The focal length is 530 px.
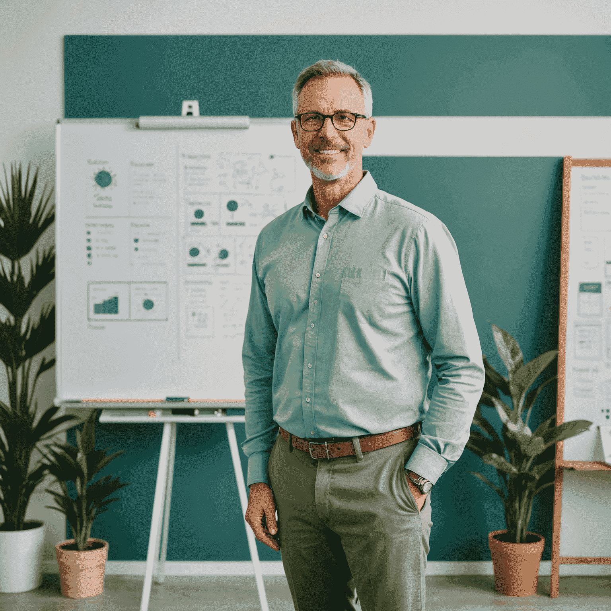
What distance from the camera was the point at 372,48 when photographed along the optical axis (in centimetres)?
265

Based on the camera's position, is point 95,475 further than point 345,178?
Yes

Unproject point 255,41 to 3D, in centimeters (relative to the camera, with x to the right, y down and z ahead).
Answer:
(-25, -131, 263)

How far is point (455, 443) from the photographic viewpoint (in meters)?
1.13

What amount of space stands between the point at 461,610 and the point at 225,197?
2.14 meters

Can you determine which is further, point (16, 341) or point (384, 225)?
point (16, 341)

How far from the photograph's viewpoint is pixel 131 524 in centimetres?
268

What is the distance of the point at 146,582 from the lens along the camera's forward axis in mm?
2123

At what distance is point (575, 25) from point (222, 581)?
328 centimetres

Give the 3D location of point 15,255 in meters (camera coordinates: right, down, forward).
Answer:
(-1.34, -0.23, 2.46)

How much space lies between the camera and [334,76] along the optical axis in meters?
1.18

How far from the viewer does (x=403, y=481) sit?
44.1 inches

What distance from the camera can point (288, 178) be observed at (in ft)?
8.02

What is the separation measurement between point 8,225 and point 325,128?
1.90 meters

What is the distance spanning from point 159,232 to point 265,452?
4.69ft

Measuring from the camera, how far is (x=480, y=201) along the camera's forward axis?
2695 mm

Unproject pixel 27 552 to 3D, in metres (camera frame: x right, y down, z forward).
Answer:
(-1.29, 1.14, 2.46)

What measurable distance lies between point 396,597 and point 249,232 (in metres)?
1.71

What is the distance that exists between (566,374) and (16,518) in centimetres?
270

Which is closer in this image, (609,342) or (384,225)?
(384,225)

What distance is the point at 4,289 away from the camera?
2.46 metres
